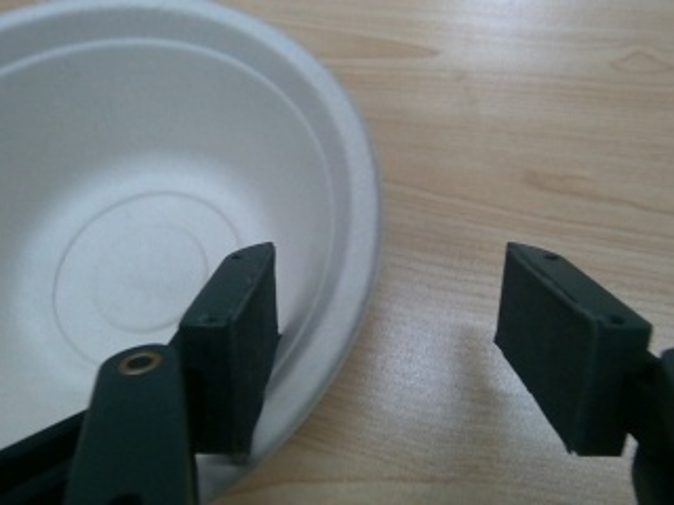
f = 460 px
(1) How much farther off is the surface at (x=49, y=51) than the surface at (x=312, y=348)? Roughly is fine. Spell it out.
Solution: five centimetres
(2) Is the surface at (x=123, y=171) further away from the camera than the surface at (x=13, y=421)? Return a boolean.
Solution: true
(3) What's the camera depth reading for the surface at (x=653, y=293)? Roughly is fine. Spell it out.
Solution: thirteen centimetres
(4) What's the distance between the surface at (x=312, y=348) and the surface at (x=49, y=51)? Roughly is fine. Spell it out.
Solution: twelve centimetres
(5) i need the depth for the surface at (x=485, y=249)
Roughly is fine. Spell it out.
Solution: fourteen centimetres
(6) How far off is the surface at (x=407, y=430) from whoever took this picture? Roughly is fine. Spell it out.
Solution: twelve centimetres
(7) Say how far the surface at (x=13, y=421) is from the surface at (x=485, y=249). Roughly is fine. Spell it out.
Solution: thirteen centimetres
